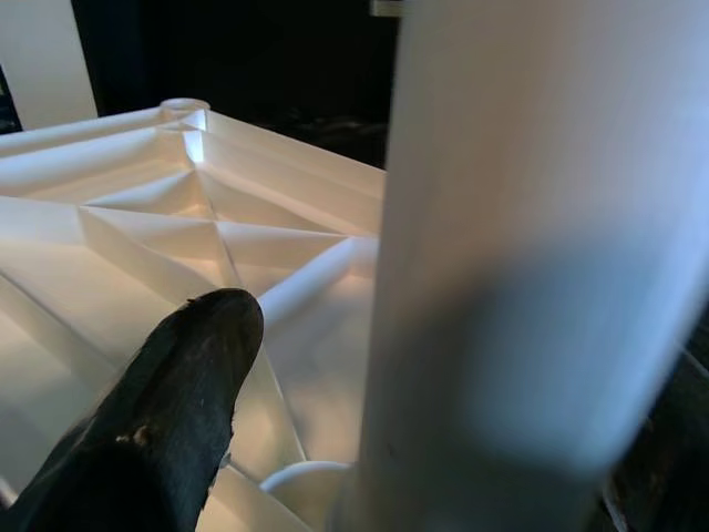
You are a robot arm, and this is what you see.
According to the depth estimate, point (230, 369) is 8 cm from the camera.
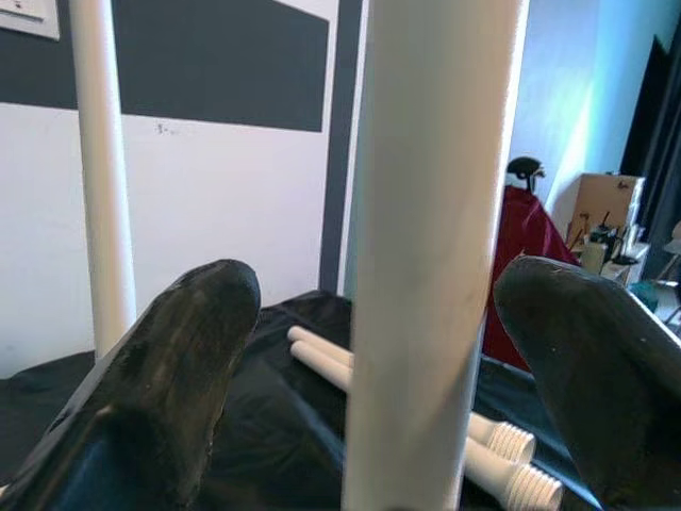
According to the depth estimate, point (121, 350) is 6 cm from the camera.
